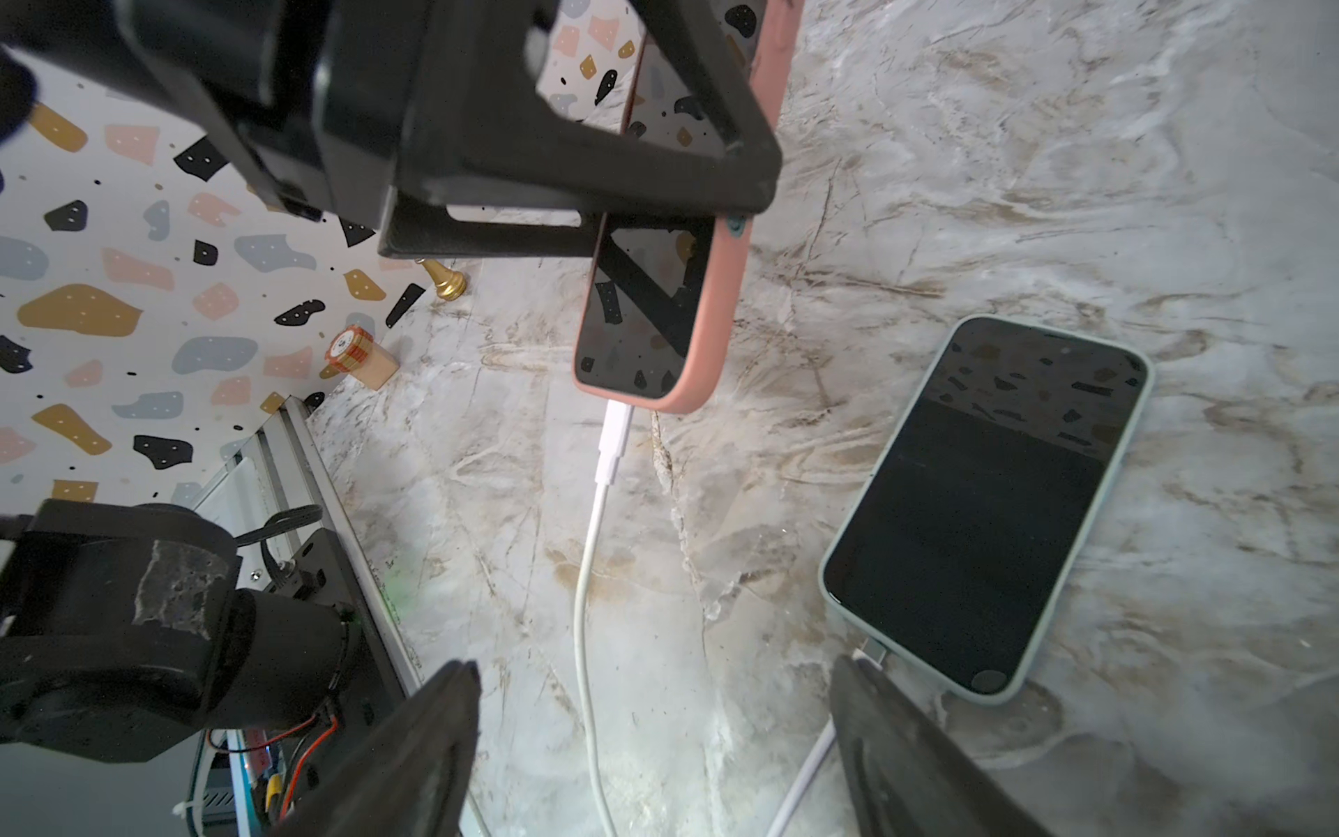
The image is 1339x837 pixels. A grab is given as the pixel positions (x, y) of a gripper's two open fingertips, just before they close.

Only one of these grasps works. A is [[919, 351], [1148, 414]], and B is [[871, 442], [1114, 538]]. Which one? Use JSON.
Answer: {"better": "B", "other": "off_balance"}

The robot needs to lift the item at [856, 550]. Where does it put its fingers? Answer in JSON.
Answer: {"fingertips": [[868, 445], [1111, 553]]}

